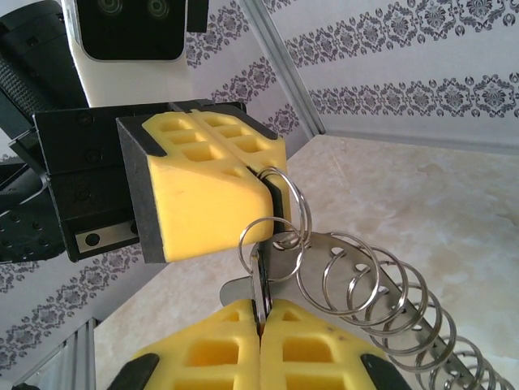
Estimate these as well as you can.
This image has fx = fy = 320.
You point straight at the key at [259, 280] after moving 0.1cm left and 1.5cm up.
